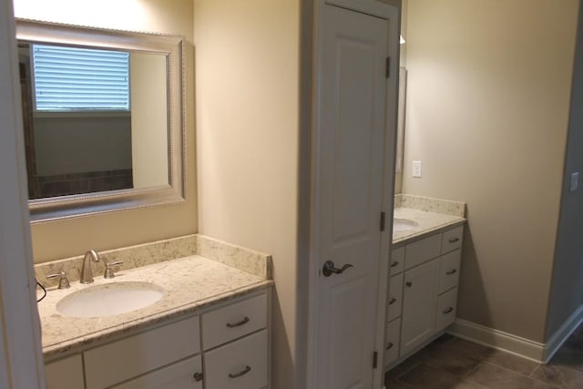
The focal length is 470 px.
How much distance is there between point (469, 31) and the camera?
123 inches

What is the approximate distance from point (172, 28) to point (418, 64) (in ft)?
6.33

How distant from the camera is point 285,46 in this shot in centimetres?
182

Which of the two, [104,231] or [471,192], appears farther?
[471,192]

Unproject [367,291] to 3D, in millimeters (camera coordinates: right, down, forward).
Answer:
(377, 478, 2305)

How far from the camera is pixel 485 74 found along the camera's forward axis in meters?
3.08

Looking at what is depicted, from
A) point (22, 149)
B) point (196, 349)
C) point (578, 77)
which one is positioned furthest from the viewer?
point (578, 77)

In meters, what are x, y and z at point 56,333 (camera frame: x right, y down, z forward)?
(-0.75, 0.45, 1.49)

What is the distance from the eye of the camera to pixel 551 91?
9.25ft

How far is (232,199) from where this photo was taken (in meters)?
2.17

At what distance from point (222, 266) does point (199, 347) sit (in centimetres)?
48

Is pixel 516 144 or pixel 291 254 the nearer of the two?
pixel 291 254

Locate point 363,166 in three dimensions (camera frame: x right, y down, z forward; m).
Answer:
(0.34, -0.13, 2.15)

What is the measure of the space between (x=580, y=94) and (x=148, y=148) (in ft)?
8.52

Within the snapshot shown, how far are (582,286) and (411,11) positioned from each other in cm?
250

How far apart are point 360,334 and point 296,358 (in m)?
0.45

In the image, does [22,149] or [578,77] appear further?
[578,77]

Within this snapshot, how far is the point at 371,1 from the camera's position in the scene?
2.05 meters

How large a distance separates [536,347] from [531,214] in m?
0.88

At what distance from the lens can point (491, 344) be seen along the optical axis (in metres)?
3.25

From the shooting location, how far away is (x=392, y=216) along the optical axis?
7.77 ft

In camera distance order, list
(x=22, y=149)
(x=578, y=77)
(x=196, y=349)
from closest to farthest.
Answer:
(x=22, y=149) → (x=196, y=349) → (x=578, y=77)

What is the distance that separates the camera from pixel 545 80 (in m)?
2.84
